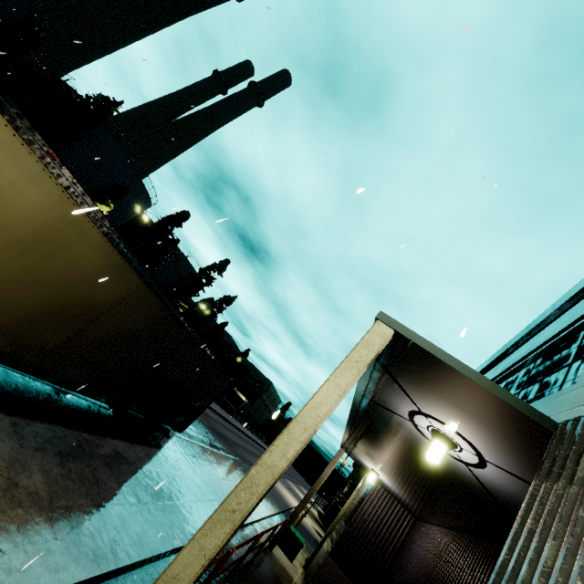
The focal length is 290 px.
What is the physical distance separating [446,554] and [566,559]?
8.89 metres

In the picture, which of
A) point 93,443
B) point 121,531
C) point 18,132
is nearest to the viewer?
point 18,132

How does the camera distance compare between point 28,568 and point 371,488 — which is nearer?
point 28,568

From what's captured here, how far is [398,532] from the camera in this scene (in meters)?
12.0

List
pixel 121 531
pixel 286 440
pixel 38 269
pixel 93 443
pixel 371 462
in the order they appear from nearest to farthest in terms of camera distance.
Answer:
pixel 286 440 < pixel 38 269 < pixel 121 531 < pixel 93 443 < pixel 371 462

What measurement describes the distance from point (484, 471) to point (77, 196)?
7.56 m

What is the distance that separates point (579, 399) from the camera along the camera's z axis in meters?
2.77

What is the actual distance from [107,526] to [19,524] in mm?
1851

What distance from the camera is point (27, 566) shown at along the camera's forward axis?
12.3ft

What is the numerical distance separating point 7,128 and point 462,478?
8722 millimetres

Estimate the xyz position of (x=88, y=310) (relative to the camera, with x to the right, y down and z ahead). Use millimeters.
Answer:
(-4024, 369, 5762)

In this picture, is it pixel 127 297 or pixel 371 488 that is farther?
pixel 371 488

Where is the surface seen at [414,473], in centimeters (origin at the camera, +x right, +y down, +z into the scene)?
(311, 459, 740)

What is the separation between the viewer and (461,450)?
4.54 metres

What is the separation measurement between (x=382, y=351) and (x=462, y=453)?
2190 millimetres

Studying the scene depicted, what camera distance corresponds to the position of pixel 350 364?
11.2 feet

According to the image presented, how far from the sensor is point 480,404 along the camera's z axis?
336cm

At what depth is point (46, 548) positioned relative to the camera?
4148 mm

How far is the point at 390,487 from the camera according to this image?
11461 millimetres

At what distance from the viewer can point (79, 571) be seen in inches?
169

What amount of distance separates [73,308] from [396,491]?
12.1 meters

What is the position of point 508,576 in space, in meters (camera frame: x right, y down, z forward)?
(1.58, 2.07, 2.13)

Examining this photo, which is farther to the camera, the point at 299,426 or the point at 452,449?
the point at 452,449
